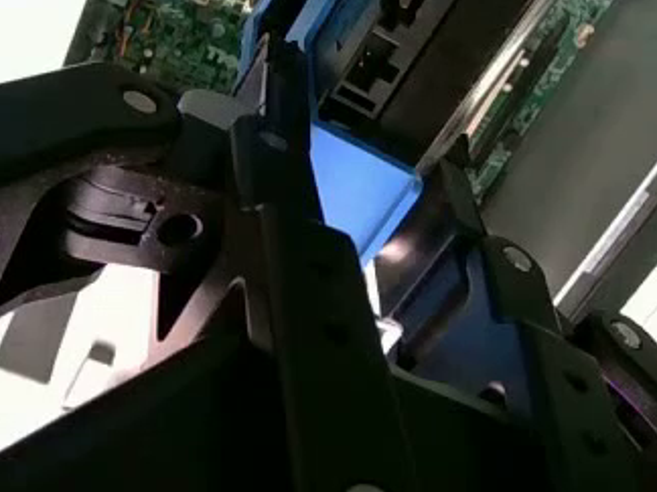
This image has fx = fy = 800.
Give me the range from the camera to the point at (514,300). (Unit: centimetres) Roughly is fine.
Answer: It's 11 centimetres away.
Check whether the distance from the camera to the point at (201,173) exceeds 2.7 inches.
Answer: Yes
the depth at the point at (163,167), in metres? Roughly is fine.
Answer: Roughly 0.10 metres.
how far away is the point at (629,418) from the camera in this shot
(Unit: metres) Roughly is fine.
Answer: It's roughly 0.11 metres from the lens.
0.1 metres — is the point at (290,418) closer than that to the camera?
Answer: Yes
